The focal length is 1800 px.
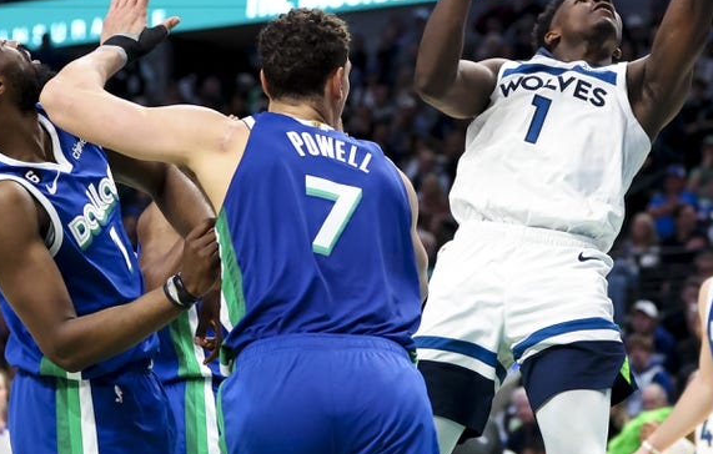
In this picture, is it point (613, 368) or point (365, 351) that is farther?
point (613, 368)

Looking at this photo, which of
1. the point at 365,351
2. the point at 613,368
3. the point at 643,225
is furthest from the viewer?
the point at 643,225

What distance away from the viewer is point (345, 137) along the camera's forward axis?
172 inches

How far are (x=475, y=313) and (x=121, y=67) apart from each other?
140cm

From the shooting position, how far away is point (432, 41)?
5.25 metres

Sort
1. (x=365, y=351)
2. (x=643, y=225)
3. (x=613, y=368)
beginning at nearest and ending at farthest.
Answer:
(x=365, y=351), (x=613, y=368), (x=643, y=225)

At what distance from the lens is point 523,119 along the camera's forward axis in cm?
559

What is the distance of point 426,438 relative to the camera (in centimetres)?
426

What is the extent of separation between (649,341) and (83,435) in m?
9.87

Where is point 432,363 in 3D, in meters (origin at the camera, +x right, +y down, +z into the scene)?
(0.23, 0.41, 5.46)

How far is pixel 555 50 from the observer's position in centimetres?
582

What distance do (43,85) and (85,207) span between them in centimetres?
35

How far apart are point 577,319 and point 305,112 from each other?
1373mm

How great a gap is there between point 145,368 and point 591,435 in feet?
4.53

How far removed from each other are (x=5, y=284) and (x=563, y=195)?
1.87 meters

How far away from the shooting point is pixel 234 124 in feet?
14.1

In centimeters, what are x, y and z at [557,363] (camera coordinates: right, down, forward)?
(60, 41, 537)

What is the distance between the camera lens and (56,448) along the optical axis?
4572 millimetres

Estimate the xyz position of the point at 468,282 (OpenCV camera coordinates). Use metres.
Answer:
(0.34, 0.17, 5.48)

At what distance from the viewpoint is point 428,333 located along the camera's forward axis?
550cm

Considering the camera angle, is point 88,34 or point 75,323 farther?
point 88,34

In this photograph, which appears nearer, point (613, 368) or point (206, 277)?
point (206, 277)

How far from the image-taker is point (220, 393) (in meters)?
4.39
